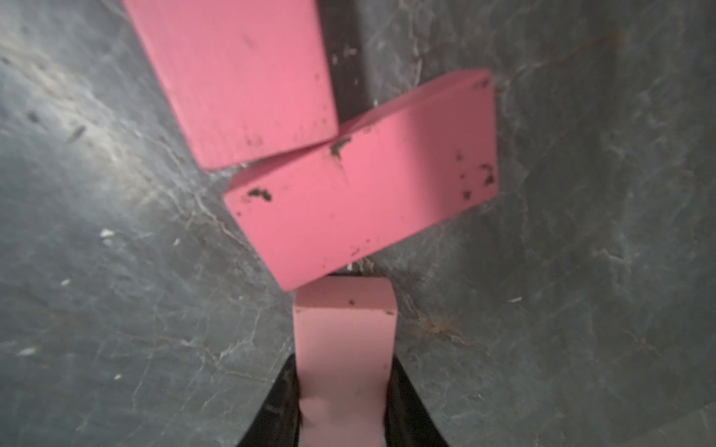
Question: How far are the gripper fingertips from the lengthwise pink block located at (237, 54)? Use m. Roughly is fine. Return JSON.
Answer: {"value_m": 0.10}

